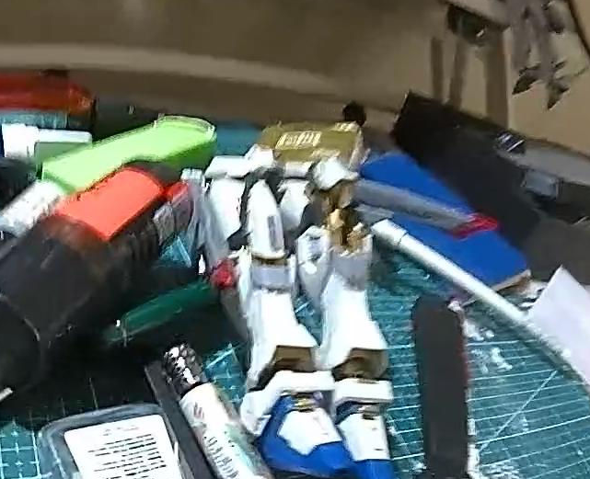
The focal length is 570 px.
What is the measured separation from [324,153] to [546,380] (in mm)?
149

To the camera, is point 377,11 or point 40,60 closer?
point 40,60

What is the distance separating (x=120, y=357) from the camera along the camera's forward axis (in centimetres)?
16.7

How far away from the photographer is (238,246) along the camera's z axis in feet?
0.581

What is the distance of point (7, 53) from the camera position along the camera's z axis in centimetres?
32.2

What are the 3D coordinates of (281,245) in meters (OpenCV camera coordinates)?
(-0.004, 0.002, 0.173)

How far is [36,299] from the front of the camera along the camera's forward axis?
12.8cm

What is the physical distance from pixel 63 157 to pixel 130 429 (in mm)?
141

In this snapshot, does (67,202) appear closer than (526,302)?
Yes

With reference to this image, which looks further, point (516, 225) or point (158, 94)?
point (158, 94)

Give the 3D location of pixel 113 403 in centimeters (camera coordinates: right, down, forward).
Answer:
(-5.2, 4.7, 15.2)

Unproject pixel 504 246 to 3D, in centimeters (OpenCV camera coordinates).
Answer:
(12.5, -0.2, 32.3)

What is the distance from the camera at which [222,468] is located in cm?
12.8

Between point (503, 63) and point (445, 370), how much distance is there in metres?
0.415

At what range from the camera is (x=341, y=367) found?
154 mm

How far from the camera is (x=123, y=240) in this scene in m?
0.159

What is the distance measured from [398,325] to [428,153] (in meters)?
0.209

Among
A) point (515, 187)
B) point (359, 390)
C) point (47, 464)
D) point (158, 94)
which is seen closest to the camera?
point (47, 464)

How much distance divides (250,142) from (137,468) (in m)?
0.253

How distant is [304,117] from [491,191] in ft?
0.503

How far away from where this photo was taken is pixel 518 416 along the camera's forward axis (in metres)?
0.220

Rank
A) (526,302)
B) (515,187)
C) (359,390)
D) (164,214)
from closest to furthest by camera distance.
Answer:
(359,390)
(164,214)
(526,302)
(515,187)

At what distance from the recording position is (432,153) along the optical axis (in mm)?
407
